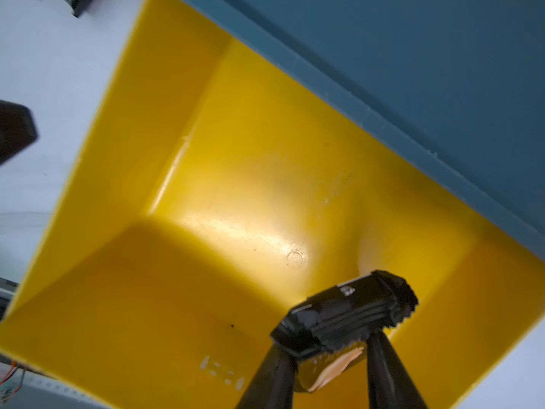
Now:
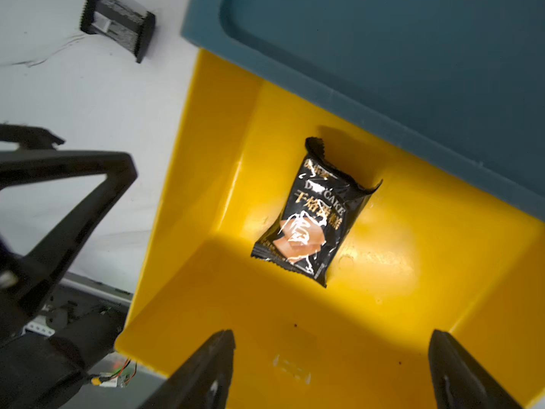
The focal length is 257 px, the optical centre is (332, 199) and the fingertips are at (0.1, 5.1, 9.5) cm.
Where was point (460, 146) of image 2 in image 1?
[420, 134]
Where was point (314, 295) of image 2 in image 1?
[257, 294]
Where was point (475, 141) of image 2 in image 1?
[434, 131]
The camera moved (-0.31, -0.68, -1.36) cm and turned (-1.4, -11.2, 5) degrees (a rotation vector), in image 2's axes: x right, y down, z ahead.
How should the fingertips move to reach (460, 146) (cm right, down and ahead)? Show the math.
In image 1: (420, 134)
Lens distortion: small
Without the rotation = (420, 134) rotated by (1.4, 11.2, -5) degrees = (475, 110)
Disparity in y = 110 − 146 = -36 px
Pixels from centre = 110 − 199 = -89 px
Depth = (focal length × move down − pixels from centre × move ahead) ÷ disparity = (257 × (-0.68) − (-89) × (-1.36)) ÷ (-36) = (-174.76 − 121.04) ÷ (-36) = -295.8 ÷ (-36) = 8.2 cm
Right of the camera = (x − centre x) × depth ÷ focal length = (460 − 332) × 8.2 ÷ 257 = 4.1 cm
Down from the camera = (y − centre y) × depth ÷ focal length = (146 − 199) × 8.2 ÷ 257 = -1.7 cm
From the fingertips = (right, down, depth) − fingertips = (4.1, -1.7, 8.2) − (0.1, 5.1, 9.5) = (4.0, -6.8, -1.3) cm
If I closed now, would that point be between the fingertips? no
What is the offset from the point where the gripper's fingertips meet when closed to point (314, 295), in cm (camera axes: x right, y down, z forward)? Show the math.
In image 1: (257, 294)
Lens distortion: small
Without the rotation = (257, 294) rotated by (1.4, 11.2, -5) degrees = (317, 288)
Disparity in y = 288 − 295 = -7 px, too small to triangulate
Estimated depth ≈ 20.4 cm
Right of the camera ≈ -1.4 cm
Down from the camera ≈ 7.1 cm
From the fingertips = (right, down, depth) − fingertips = (-1.4, 7.1, 20.4) − (0.1, 5.1, 9.5) = (-1.5, 2.0, 10.9) cm
If I closed now, would that point be between the fingertips? no
